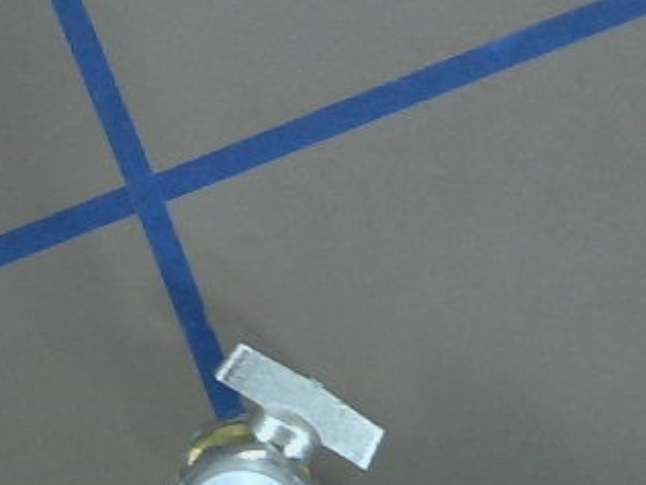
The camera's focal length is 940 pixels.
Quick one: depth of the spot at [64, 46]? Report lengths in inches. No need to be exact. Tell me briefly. The camera is separated from the spot at [64, 46] by 12 inches.
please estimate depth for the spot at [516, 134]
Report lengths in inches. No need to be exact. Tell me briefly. In this image, the depth of the spot at [516, 134] is roughly 12 inches.
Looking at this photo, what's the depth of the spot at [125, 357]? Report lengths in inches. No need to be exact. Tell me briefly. The spot at [125, 357] has a depth from the camera of 12 inches.
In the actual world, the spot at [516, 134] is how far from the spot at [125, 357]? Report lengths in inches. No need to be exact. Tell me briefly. The 3D distance between the spot at [516, 134] and the spot at [125, 357] comes to 6 inches.
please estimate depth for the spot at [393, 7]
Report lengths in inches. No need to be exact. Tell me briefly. The distance between the lens and the spot at [393, 7] is 12 inches.
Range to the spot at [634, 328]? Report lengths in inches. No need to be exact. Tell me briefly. The spot at [634, 328] is at a depth of 13 inches.
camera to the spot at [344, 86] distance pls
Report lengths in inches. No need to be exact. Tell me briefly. Along the camera's viewing axis, the spot at [344, 86] is 12 inches out.
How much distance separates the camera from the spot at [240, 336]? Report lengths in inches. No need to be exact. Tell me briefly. The distance from the camera to the spot at [240, 336] is 12 inches.
